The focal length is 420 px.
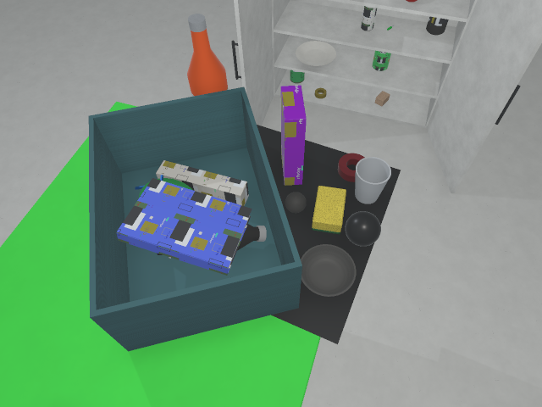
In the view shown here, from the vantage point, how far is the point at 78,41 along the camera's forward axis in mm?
2381

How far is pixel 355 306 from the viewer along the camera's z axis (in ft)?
4.80

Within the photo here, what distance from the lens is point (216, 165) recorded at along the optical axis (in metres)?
0.92

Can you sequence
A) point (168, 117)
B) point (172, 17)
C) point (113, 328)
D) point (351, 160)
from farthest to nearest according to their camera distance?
point (172, 17)
point (351, 160)
point (168, 117)
point (113, 328)

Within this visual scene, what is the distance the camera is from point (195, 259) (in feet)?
2.11

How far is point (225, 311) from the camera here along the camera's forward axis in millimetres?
668

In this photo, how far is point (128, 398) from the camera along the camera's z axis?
0.66 m

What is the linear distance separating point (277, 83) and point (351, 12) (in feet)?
1.54

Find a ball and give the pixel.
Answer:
[362, 228]

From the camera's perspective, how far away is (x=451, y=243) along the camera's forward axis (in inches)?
62.78

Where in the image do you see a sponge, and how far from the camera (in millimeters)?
(329, 209), 813 millimeters

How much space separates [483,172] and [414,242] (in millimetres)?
489

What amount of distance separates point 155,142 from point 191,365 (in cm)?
44.7

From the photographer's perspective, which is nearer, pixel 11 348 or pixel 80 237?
pixel 11 348

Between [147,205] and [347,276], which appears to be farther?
[347,276]

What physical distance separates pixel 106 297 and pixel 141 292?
0.14 meters

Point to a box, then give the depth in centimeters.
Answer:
(292,134), 76.4 centimeters

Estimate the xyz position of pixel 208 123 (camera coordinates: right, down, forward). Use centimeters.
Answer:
(-12.9, -16.6, 86.2)

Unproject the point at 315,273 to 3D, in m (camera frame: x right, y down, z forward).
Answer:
(0.082, 0.130, 0.772)

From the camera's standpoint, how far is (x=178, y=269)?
2.574 ft
